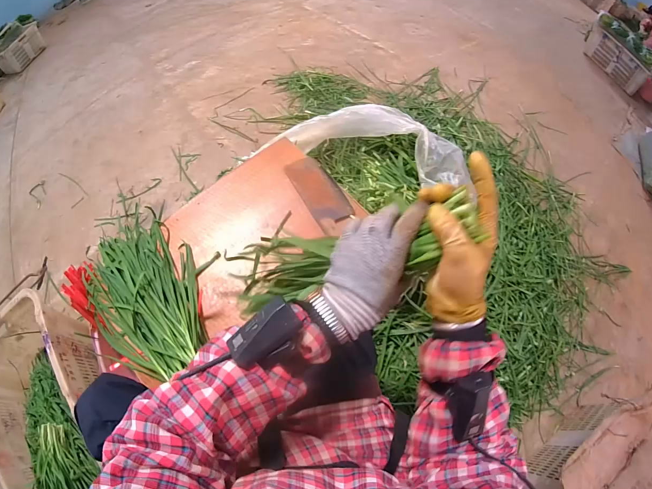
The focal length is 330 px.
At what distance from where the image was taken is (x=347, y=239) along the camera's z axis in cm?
34.7

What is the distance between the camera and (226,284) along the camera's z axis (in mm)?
633

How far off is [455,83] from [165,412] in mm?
1601

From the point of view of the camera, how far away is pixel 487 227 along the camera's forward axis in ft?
0.95

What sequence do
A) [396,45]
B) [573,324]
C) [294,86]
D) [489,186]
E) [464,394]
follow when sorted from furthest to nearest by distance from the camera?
[396,45]
[294,86]
[573,324]
[489,186]
[464,394]

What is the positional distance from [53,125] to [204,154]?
0.98 metres

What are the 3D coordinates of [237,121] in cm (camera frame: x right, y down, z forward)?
(-33.2, -47.5, 116.4)

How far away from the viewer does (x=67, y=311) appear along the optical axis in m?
0.84

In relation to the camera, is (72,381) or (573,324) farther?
(573,324)

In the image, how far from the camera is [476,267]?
280 mm

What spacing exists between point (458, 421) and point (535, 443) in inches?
33.41

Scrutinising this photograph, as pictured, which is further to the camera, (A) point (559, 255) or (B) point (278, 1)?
(B) point (278, 1)

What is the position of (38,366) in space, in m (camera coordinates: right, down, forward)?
(-0.821, 0.327, 0.612)

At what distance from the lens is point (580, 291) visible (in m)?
0.94

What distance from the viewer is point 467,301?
0.936ft

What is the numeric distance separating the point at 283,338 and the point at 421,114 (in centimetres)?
118.0

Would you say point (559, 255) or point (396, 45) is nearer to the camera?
point (559, 255)

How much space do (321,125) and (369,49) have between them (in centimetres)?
90.3

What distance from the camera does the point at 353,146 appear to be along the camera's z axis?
0.92 m

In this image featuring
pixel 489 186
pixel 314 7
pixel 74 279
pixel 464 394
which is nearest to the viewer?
pixel 464 394

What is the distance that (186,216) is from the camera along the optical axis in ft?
2.26

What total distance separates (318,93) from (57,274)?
1205 mm

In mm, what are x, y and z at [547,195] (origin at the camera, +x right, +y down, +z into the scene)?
(891, -213, 1098)
